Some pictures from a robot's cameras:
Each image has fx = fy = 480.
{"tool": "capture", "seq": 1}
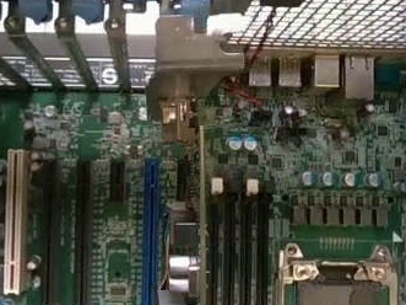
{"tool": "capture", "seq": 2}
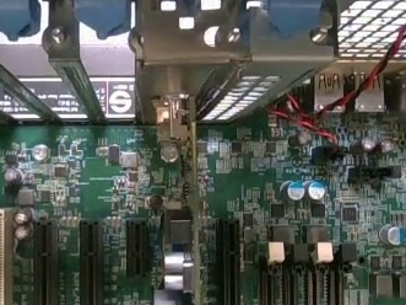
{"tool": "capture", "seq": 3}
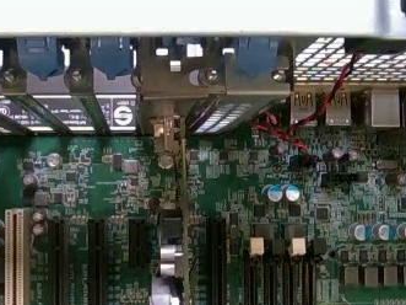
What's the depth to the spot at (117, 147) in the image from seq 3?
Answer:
From where the picture was taken, the spot at (117, 147) in the image from seq 3 is about 10.0 inches away.
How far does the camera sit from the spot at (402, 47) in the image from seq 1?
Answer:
Relative to the camera, the spot at (402, 47) in the image from seq 1 sits at a depth of 11.1 inches.
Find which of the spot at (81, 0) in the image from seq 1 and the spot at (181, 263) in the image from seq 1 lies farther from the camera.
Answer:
Comparing the spot at (81, 0) in the image from seq 1 with the spot at (181, 263) in the image from seq 1, the object at greater depth is the spot at (81, 0) in the image from seq 1.
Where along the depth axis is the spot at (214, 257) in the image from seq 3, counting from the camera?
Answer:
The spot at (214, 257) in the image from seq 3 lies at roughly 9.7 inches from the camera.
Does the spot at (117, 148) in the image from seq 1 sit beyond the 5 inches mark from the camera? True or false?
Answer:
True.
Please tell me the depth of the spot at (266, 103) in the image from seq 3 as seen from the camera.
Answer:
By my estimate, the spot at (266, 103) in the image from seq 3 is 6.6 inches from the camera.
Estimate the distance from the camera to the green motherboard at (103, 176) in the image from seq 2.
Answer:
The depth at the green motherboard at (103, 176) in the image from seq 2 is 8.6 inches.
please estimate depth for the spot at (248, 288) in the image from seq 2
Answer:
From where the picture was taken, the spot at (248, 288) in the image from seq 2 is about 8.7 inches away.
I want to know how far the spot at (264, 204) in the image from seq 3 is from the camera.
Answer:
From where the picture was taken, the spot at (264, 204) in the image from seq 3 is about 10.3 inches away.
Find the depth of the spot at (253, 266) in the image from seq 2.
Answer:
From the lens, the spot at (253, 266) in the image from seq 2 is about 8.8 inches away.
